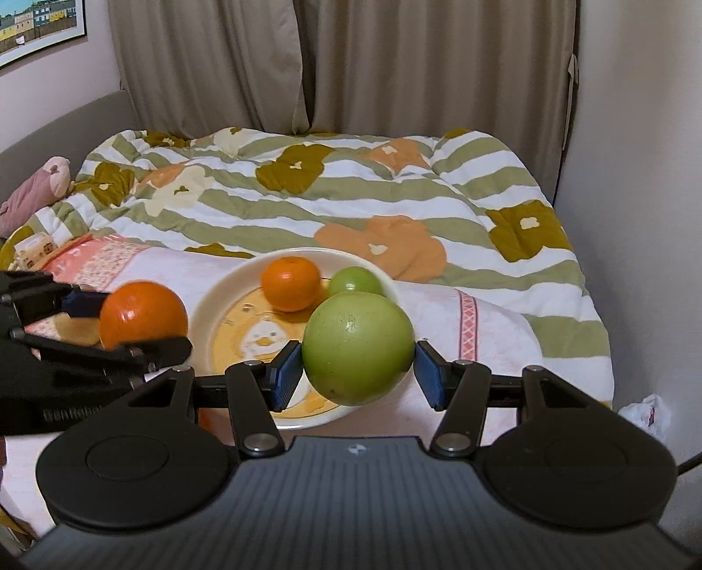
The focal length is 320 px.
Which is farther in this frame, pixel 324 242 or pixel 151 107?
pixel 151 107

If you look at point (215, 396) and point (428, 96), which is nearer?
point (215, 396)

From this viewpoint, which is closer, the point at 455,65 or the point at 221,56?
the point at 455,65

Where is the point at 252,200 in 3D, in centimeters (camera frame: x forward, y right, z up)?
(85.6, -28.0, 18.9)

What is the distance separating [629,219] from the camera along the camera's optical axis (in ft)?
2.01

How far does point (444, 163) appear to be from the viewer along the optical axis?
0.97m

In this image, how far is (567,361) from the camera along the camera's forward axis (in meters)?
0.40

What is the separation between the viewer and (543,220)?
2.196 ft

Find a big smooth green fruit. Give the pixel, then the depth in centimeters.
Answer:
(358, 346), 11.9 centimeters

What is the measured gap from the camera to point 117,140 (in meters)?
1.08

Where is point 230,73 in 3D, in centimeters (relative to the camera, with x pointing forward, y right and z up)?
(113.3, -52.3, 82.9)

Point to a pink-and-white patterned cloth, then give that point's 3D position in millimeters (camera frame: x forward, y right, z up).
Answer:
(438,316), at (300, 79, -44)

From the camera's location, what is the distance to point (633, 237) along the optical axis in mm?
590

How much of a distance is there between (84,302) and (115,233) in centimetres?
86.9

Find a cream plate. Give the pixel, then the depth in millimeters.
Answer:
(205, 307), 285 millimeters

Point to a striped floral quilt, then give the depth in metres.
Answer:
(329, 197), 0.815 metres

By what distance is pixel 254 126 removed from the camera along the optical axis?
4.128 feet

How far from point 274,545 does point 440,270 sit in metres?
0.60

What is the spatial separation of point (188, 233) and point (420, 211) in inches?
23.01

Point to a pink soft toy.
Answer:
(37, 188)

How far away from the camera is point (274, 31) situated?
0.89m

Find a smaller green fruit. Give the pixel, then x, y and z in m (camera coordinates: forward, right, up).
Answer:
(355, 280), at (0.269, 0.001, -0.009)

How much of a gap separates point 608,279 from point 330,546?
0.98 m
